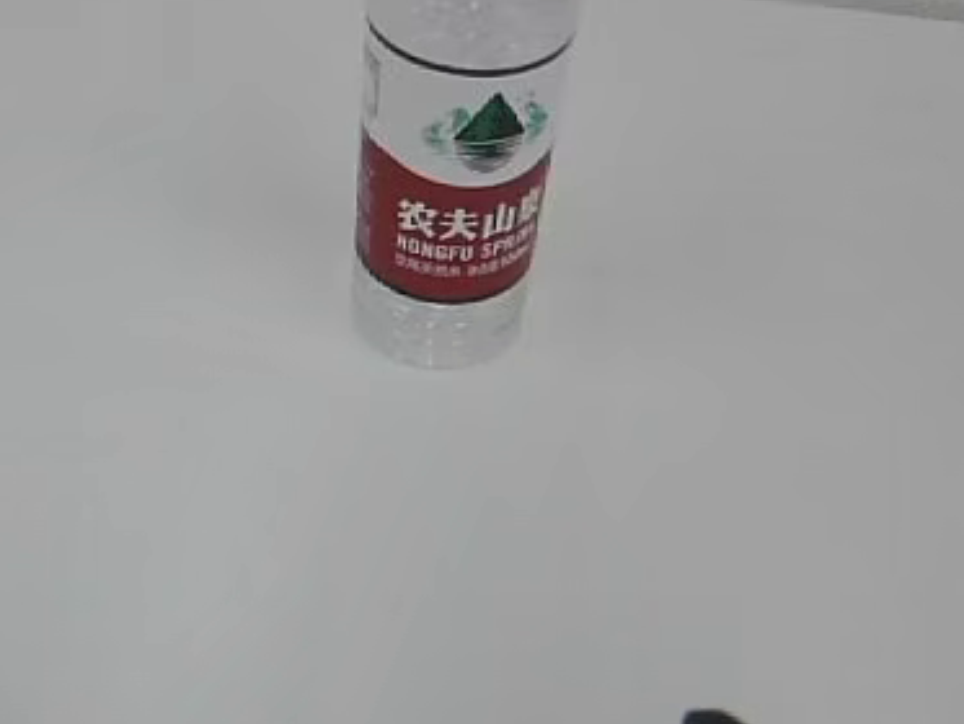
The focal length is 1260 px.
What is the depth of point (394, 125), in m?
0.383
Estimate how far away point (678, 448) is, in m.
0.436
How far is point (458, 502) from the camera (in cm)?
41.9
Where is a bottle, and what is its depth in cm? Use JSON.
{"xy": [474, 6], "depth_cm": 34.9}
